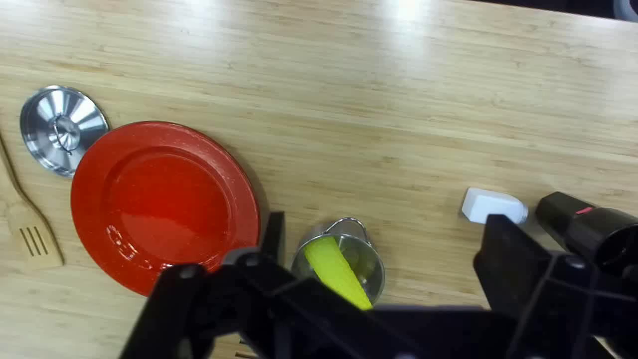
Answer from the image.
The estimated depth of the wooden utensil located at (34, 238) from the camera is 52.1cm.
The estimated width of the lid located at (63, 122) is 9.3cm.
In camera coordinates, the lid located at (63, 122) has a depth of 46.7cm.
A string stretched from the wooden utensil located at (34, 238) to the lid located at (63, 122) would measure 18.3cm.
